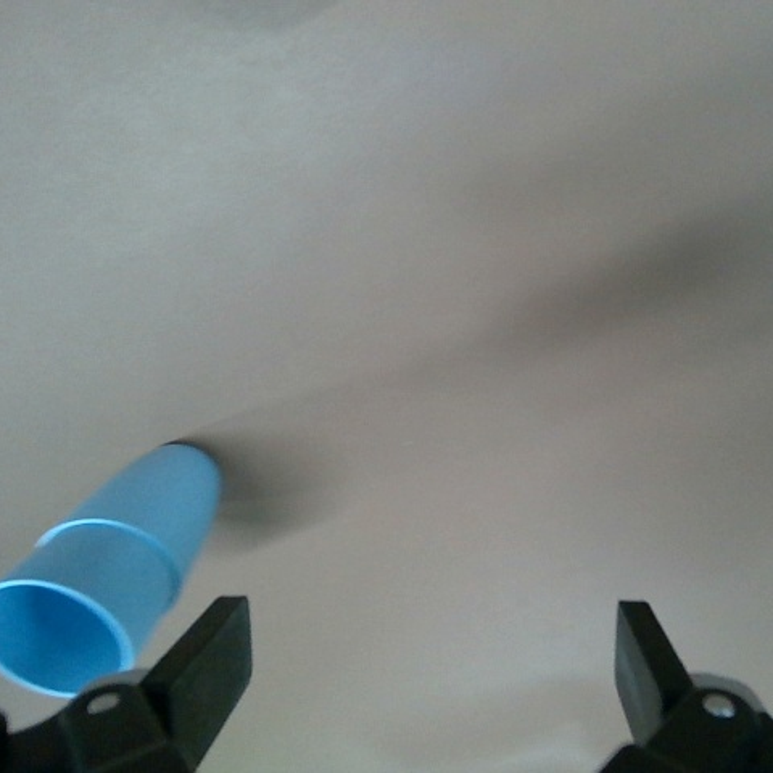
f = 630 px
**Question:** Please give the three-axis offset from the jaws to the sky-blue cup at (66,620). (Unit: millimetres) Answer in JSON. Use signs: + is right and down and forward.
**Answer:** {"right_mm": -227, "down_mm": 96, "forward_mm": 185}

